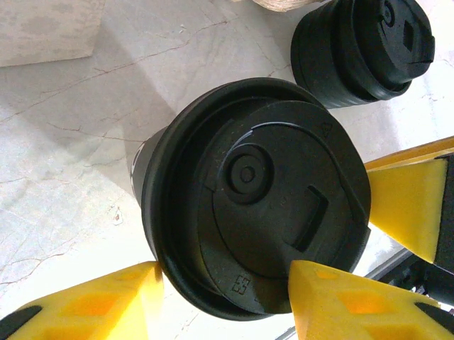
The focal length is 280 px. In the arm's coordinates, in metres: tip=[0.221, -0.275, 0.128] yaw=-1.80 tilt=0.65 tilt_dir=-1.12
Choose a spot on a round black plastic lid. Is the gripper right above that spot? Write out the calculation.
Round black plastic lid: at (255, 199)
Where the gripper would land: (225, 276)
Error right in the picture ≈ 0.005 m
Error up in the picture ≈ 0.027 m
Picture right, in the arm's axes = (cos(yaw), sin(yaw)) = (cos(-1.80), sin(-1.80)) = (-0.227, -0.974)
Picture up, in the arm's axes = (-sin(yaw), cos(yaw)) = (0.974, -0.227)
Move = error right × picture right + error up × picture up = 0.005 × (-0.227, -0.974) + 0.027 × (0.974, -0.227) = (0.025, -0.011) m
Target = tip + move = (0.221, -0.275) + (0.025, -0.011) = (0.246, -0.286) m
Length of the move = √(0.025² + (-0.011)²) = 0.027 m
Lined up (within 0.02 m)? 0.027 ≥ 0.02, so no
